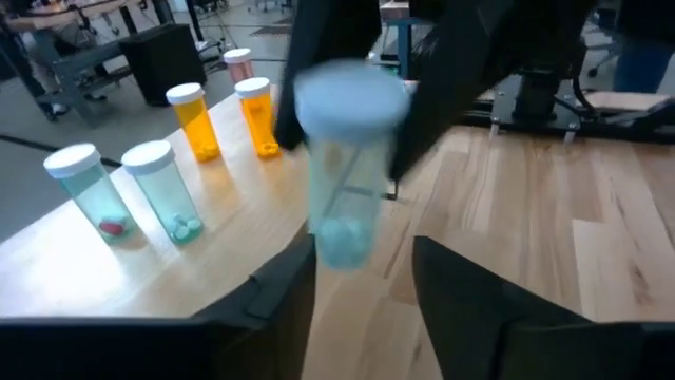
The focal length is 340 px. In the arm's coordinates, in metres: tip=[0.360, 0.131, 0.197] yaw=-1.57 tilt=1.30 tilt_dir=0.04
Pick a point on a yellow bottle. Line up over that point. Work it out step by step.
Yellow bottle: at (186, 94)
Where the gripper would land: below the image
Error right in the image: about -0.130 m
Error up in the image: about 0.179 m
Image right, in the arm's axes = (cos(yaw), sin(yaw)) = (cos(-1.57), sin(-1.57)) = (0.001, -1.000)
Image up, in the arm's axes = (-sin(yaw), cos(yaw)) = (1.000, 0.001)
Move = error right * image right + error up * image up = -0.130 * (0.001, -1.000) + 0.179 * (1.000, 0.001) = (0.179, 0.130) m
Goal = tip + move = (0.360, 0.131) + (0.179, 0.130) = (0.539, 0.261) m
Length of the move = sqrt(0.179^2 + 0.130^2) = 0.221 m
Lined up to begin with (within 0.02 m)? 0.221 >= 0.02, so no
